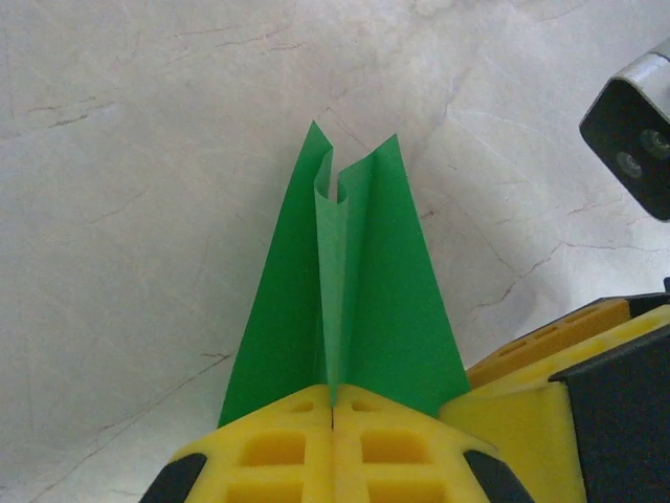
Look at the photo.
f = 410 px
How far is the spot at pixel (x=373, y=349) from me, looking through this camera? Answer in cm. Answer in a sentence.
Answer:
The camera is separated from the spot at pixel (x=373, y=349) by 12.6 cm.
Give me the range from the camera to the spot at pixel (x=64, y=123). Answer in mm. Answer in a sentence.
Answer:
The distance between the lens and the spot at pixel (x=64, y=123) is 111 mm.
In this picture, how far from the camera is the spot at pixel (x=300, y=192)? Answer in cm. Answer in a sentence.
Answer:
In camera coordinates, the spot at pixel (x=300, y=192) has a depth of 13.3 cm.
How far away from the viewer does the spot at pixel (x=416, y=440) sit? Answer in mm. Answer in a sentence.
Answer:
Along the camera's viewing axis, the spot at pixel (x=416, y=440) is 70 mm out.
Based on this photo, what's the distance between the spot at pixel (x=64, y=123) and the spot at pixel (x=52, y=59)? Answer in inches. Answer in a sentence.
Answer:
The direct distance between the spot at pixel (x=64, y=123) and the spot at pixel (x=52, y=59) works out to 0.7 in.
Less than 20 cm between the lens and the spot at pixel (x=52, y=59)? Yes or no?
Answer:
yes
